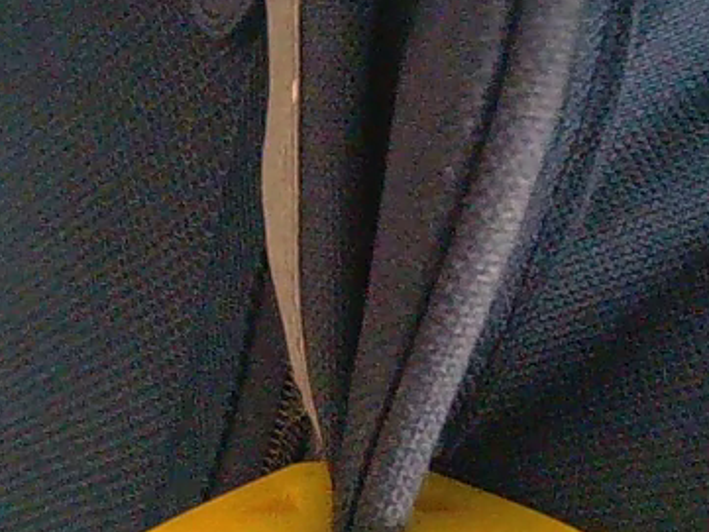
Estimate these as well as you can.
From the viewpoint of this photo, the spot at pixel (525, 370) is 9 cm away.
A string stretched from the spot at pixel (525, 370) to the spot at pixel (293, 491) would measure 3 cm.
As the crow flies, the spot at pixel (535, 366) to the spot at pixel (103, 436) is 7 cm.
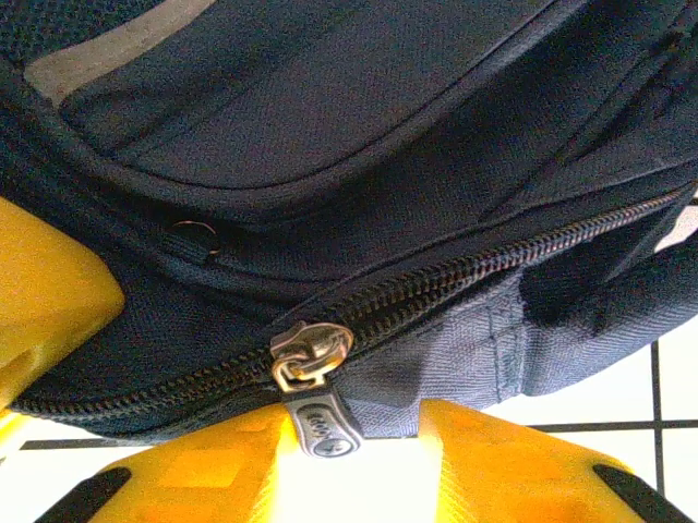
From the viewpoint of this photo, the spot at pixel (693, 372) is 19 cm away.
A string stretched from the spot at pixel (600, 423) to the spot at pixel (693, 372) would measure 5 cm.
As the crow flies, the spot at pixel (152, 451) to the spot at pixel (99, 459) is 13 cm.
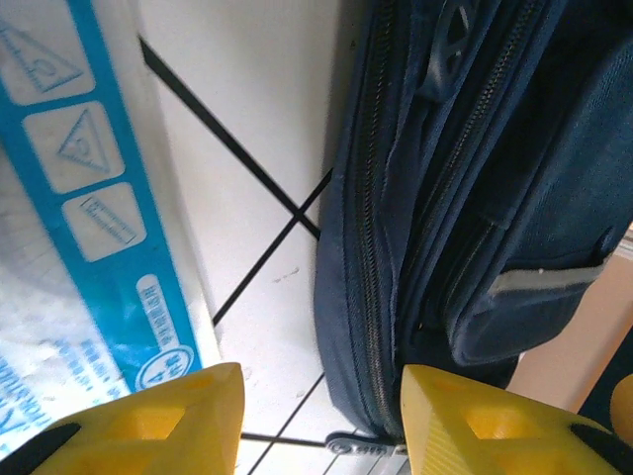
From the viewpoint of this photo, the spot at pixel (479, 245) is 15 cm away.
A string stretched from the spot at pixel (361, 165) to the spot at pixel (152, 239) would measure 7 cm.
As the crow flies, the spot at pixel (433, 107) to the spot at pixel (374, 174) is 3 cm.
